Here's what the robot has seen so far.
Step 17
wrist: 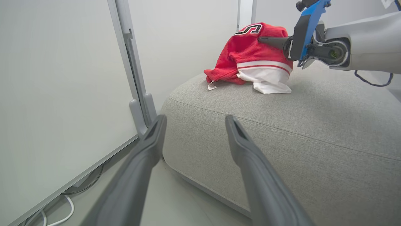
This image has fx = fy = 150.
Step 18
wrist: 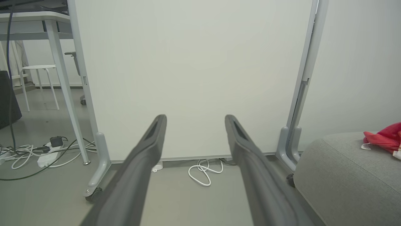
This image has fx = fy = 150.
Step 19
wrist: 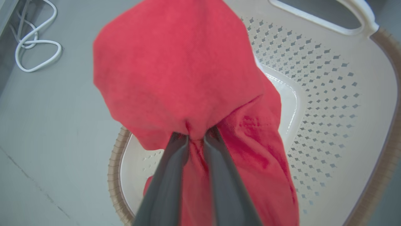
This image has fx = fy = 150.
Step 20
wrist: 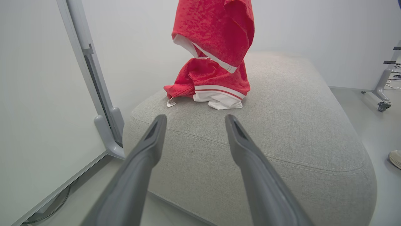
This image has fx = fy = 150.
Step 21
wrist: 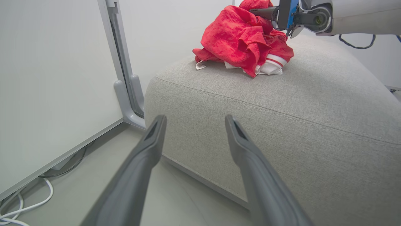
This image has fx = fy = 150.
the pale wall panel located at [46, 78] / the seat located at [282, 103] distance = 59 cm
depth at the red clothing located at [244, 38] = 29 cm
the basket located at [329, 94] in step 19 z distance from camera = 21 cm
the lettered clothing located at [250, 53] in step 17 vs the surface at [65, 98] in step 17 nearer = the lettered clothing located at [250, 53] in step 17
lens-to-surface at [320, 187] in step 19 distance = 17 cm
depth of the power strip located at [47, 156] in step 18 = 89 cm
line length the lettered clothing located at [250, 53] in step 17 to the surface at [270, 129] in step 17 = 18 cm
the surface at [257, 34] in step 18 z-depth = 66 cm
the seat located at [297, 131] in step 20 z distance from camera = 27 cm
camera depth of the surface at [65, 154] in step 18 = 95 cm
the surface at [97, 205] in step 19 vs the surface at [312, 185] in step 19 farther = the surface at [97, 205] in step 19
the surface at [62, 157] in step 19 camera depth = 36 cm
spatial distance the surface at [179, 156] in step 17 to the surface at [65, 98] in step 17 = 38 cm
